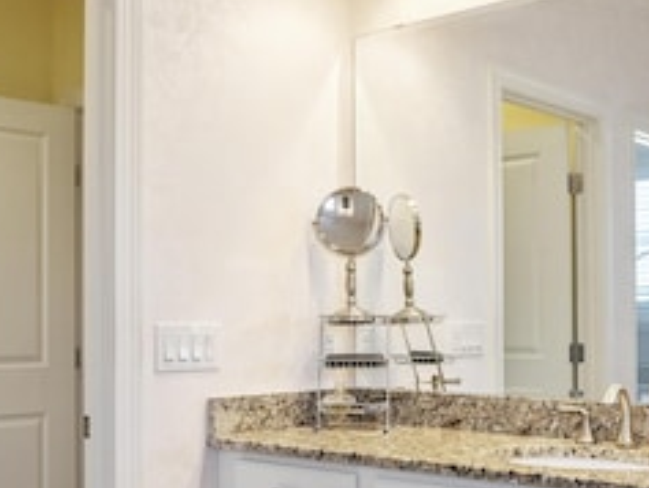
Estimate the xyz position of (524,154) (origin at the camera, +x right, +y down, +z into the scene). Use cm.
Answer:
(54, -24, 280)

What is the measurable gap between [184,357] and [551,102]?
3.84 ft

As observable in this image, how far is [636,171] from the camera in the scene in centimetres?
256

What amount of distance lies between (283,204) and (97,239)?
598 mm

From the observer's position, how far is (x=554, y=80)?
2708 mm

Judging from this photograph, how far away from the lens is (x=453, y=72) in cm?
292

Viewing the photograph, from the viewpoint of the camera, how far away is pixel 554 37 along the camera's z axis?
106 inches

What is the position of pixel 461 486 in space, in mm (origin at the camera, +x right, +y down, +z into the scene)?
(288, 510, 2105)

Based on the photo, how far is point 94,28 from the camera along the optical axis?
255 cm

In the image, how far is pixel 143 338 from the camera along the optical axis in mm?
2490

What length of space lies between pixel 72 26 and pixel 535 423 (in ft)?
8.40

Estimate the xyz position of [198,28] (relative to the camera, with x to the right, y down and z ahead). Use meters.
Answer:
(-0.33, -0.55, 2.70)

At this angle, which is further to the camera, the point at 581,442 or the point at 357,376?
the point at 357,376

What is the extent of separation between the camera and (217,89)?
8.96 ft

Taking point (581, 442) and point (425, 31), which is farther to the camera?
point (425, 31)

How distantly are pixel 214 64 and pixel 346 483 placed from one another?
3.78 ft

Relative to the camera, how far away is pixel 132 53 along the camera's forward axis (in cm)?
253

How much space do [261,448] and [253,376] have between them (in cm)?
29

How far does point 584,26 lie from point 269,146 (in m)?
0.89

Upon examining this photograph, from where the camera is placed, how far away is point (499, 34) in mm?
2809
